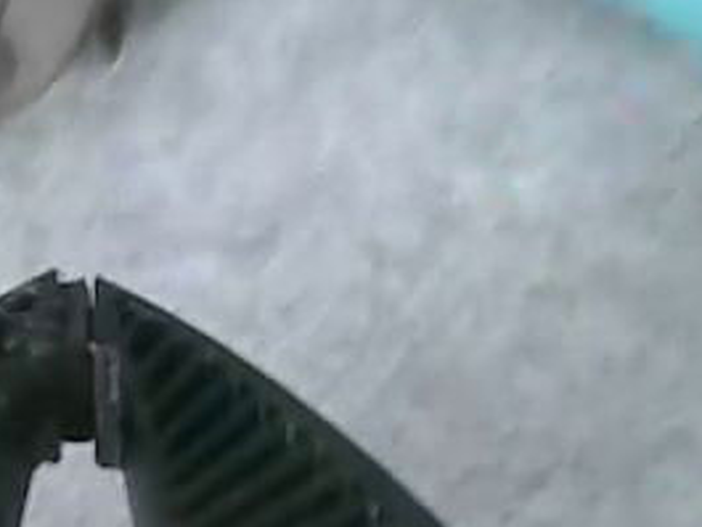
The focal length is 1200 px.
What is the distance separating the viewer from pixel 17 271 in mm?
201

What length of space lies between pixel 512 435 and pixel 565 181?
5.3cm

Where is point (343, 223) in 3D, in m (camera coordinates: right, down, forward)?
(-0.001, -0.006, 0.200)

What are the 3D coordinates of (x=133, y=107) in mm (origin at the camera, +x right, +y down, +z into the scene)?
(-34, -24, 185)

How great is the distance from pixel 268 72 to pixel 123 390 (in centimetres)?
7.5

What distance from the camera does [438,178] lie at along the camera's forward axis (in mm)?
196

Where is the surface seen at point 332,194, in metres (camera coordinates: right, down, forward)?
(-0.003, -0.011, 0.197)

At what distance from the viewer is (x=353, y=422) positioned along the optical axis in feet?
0.733

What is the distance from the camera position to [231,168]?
7.58 inches

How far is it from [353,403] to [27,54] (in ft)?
0.284

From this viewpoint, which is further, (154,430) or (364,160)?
(364,160)

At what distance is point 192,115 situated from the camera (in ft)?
0.613

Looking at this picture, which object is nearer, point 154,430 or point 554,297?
point 154,430

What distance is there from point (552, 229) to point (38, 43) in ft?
0.288

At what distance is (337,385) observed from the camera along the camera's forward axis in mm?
219

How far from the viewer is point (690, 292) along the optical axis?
0.693 ft

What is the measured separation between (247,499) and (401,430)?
12.3cm

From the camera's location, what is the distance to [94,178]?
19.2 centimetres

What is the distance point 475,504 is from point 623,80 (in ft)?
0.290

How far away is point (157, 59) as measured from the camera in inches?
7.12

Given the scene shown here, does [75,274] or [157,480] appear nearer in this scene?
[157,480]
